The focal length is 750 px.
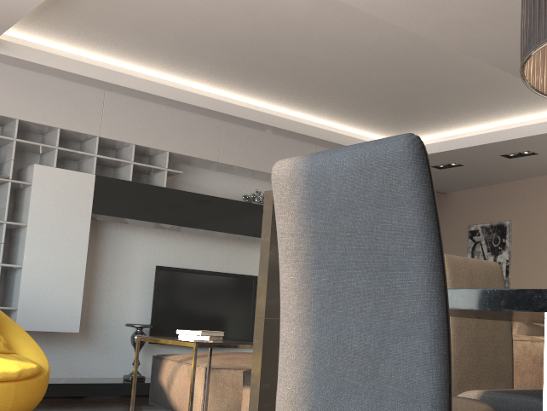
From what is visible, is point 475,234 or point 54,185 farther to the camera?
point 475,234

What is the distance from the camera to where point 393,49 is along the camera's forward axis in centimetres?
543

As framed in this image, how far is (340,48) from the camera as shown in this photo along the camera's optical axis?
551cm

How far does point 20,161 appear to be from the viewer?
6.35 metres

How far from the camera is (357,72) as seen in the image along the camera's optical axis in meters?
6.01

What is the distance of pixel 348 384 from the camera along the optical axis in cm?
117

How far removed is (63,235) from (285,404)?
510 centimetres

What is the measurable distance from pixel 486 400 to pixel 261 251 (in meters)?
1.34

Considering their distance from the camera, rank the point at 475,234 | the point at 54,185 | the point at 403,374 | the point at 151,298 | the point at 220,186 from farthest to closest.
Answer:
1. the point at 475,234
2. the point at 220,186
3. the point at 151,298
4. the point at 54,185
5. the point at 403,374

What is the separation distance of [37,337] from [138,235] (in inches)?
48.0

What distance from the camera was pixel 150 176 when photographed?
6931mm

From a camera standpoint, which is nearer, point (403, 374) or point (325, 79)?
point (403, 374)

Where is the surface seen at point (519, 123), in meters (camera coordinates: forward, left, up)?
(6.98, -2.35, 0.79)

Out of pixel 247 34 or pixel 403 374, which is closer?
pixel 403 374

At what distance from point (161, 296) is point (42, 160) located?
155 cm

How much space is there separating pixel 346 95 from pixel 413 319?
5672 mm

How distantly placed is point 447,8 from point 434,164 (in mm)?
4142

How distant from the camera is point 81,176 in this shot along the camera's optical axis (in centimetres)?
625

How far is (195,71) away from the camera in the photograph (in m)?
6.34

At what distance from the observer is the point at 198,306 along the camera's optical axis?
705 centimetres

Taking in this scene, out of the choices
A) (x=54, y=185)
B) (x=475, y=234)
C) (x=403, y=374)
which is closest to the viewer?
(x=403, y=374)

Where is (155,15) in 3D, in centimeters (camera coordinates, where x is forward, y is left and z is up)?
(525, 79, 129)

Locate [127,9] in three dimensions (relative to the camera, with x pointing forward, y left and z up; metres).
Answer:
(5.19, 0.97, 1.31)
